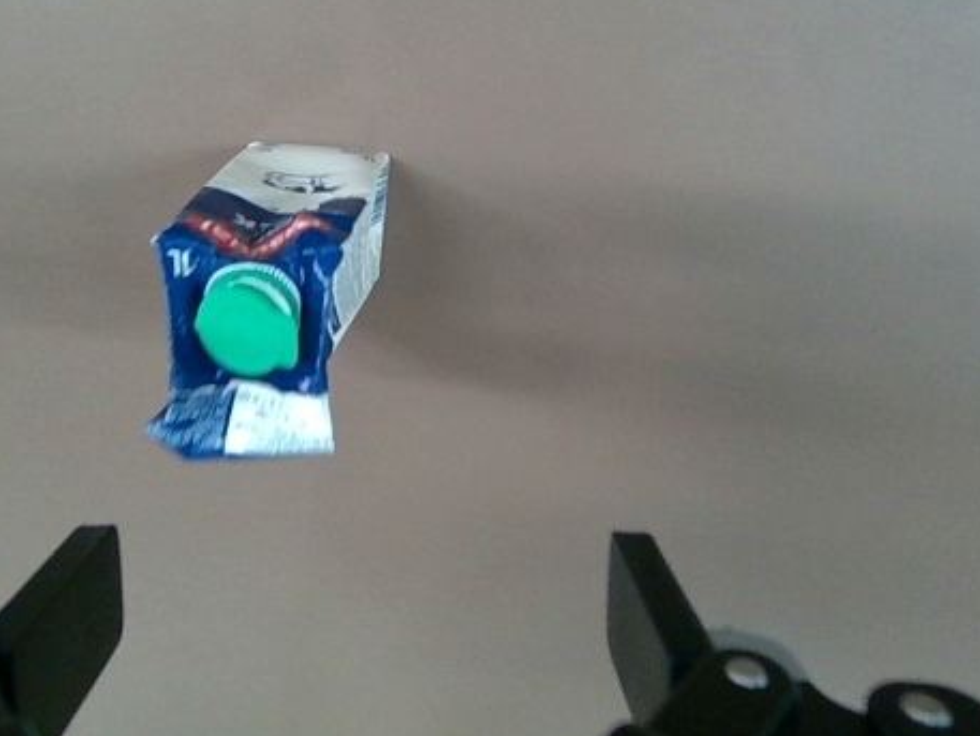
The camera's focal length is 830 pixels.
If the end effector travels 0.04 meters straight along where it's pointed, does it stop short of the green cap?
yes

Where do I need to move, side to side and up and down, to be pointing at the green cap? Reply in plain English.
The offset is 0.044 meters left and 0.030 meters up.

